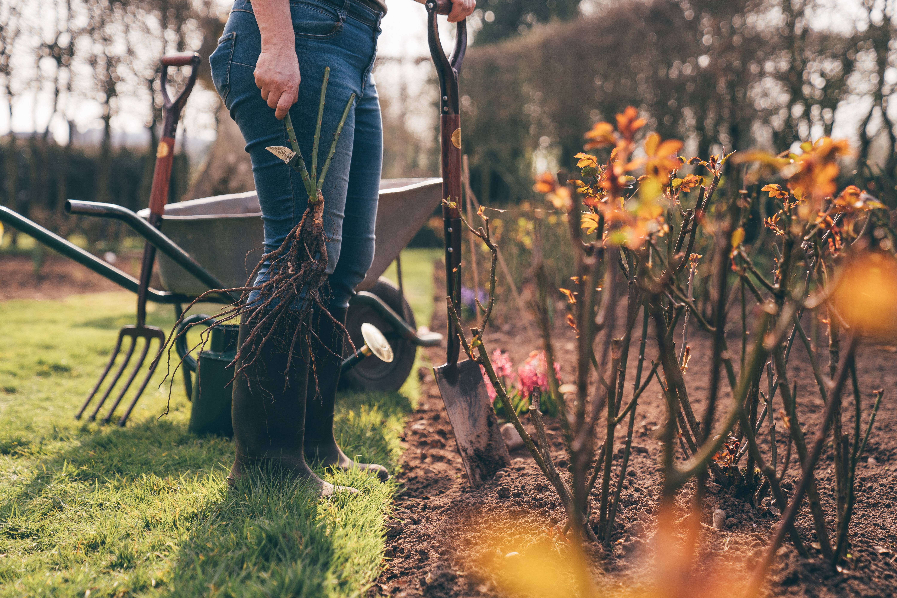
1. What distance is the black rubber boot near (274, 409) from the camera at in feet? Tell me briefly.
Approximately 4.1ft.
2. How far into the scene is the wheelbarrow metal tray, counting from the camera in feet? Tell me briefly.
The depth is 5.9ft.
3. Estimate depth: the garden fork. (in feet) Tell me briefly.
Somewhere near 5.8ft.
4. What distance separates the green watering can from the camera in feet? Tell me briefly.
Somewhere near 5.1ft.
5. What's the as-the-crow-flies distance from the point at (293, 265) to the black rubber boot near (274, 409) in feet? Tell me briefly.
About 0.9ft apart.
6. Measure the straight-line distance from the garden fork near (150, 251) to the wheelbarrow metal tray near (243, 232). (in feet) Tell me briefly.
Approximately 0.8ft.
7. Please report the distance between the lens and the point at (304, 60). (in feet) Tell me briefly.
About 3.9ft from the camera.
8. How far off is the point at (279, 43) from the green watering can near (221, 371) in feet? Tell me briefly.
It's about 2.6ft.
